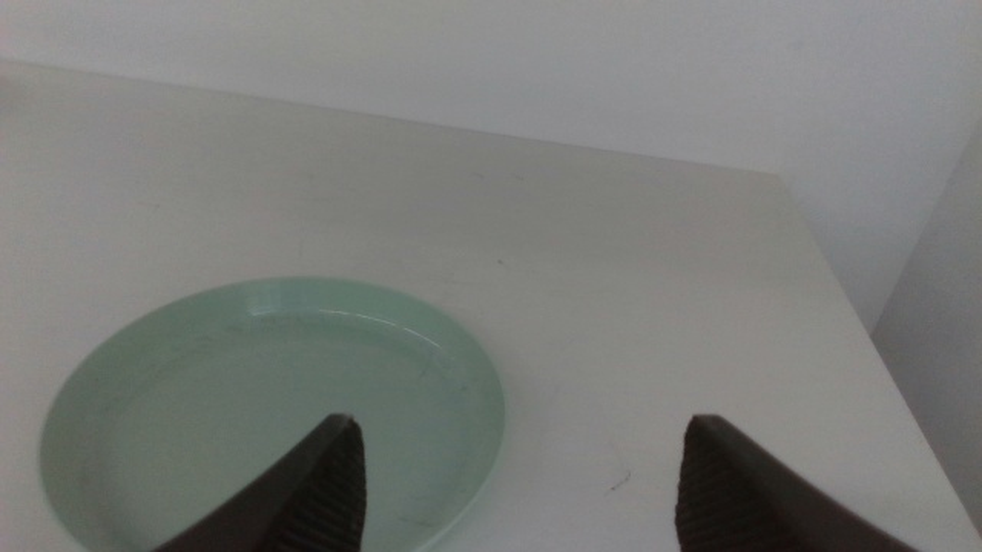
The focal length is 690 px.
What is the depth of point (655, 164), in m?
0.61
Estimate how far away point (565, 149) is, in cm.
62.0
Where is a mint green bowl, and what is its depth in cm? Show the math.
Location: (270, 414)
Edge pixels: (48, 414), (504, 414)
Size in the image = 504 - 48 = 456 px
True size ≈ 19.1 cm
Depth = focal length * true size / size in the image = 690 * 19.1 / 456 = 28.9 cm
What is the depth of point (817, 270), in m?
0.49
